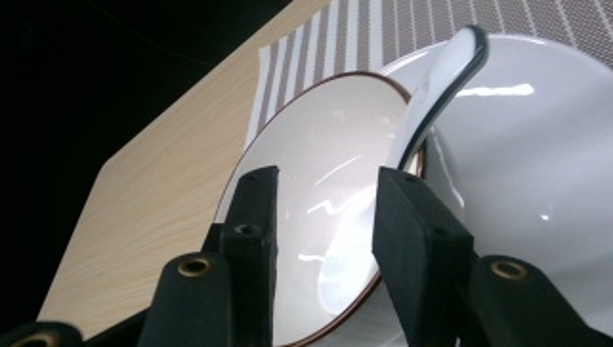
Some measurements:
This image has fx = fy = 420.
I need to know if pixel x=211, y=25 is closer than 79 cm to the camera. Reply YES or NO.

NO

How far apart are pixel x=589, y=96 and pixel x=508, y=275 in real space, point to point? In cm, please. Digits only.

12.5

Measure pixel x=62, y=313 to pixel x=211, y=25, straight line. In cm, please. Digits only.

127.0

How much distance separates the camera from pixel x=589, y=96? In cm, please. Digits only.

16.0

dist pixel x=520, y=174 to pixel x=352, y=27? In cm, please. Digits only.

20.2

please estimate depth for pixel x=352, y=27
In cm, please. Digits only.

33.3

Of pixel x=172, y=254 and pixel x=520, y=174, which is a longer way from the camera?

pixel x=172, y=254

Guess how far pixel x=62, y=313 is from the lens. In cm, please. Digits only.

54.6

